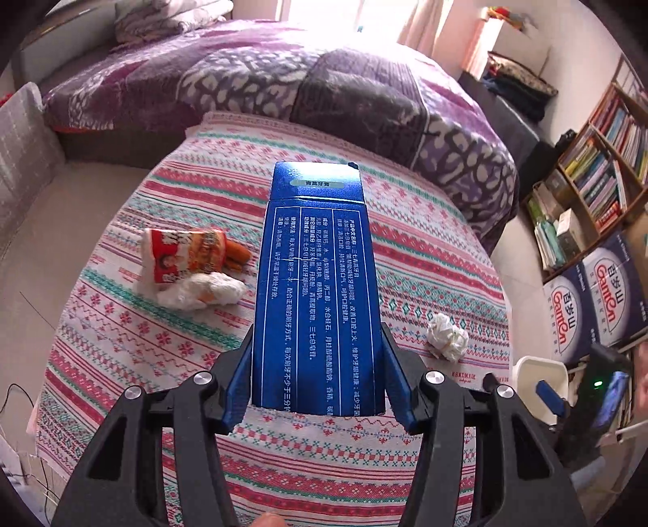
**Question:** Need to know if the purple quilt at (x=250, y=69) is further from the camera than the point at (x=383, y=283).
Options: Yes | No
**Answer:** Yes

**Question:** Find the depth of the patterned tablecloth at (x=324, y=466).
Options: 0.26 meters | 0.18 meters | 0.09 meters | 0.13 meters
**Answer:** 0.18 meters

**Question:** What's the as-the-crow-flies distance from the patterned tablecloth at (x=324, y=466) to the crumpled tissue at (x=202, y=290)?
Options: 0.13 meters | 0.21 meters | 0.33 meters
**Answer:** 0.21 meters

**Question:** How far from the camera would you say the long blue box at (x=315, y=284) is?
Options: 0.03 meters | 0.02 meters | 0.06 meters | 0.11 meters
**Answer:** 0.11 meters

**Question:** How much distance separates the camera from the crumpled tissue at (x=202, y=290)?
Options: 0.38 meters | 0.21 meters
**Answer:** 0.21 meters

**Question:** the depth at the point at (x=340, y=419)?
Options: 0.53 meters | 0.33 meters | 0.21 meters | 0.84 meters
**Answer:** 0.21 meters

